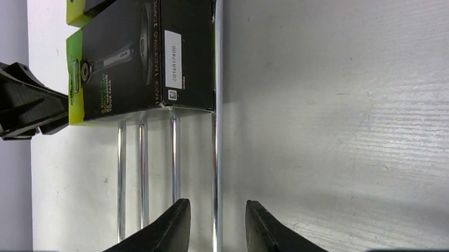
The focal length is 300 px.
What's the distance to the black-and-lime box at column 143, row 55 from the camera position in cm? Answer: 21.6
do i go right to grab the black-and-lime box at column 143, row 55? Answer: nope
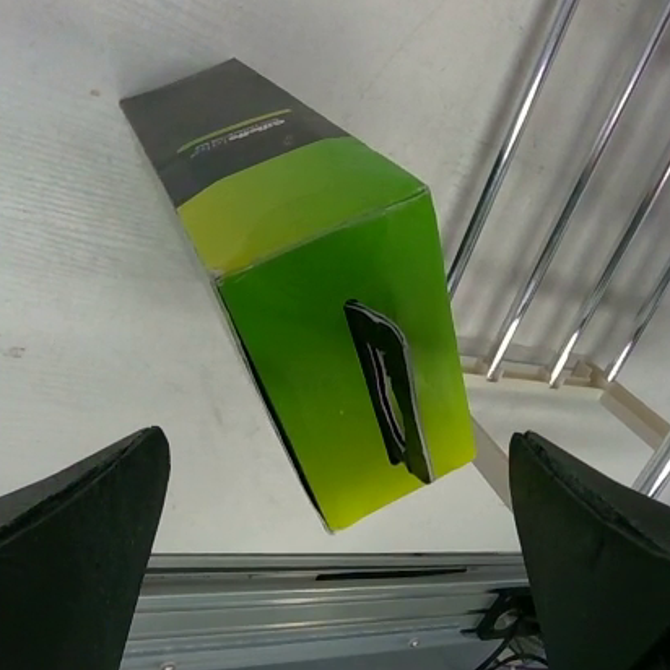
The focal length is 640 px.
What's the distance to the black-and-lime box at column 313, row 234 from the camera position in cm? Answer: 14.3
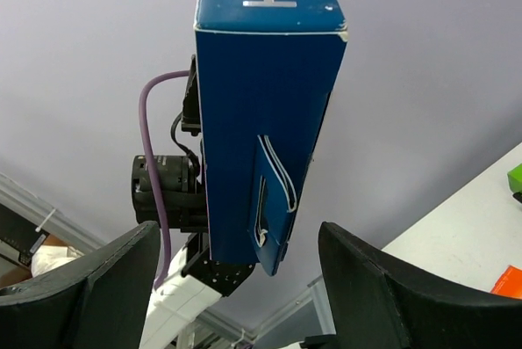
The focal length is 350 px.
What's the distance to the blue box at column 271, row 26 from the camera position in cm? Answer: 7.2
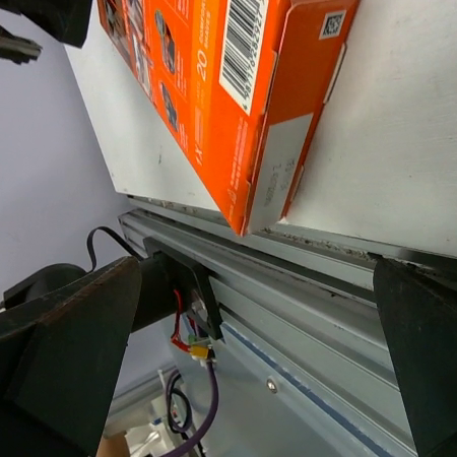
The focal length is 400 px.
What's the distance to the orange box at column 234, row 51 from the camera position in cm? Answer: 11.3
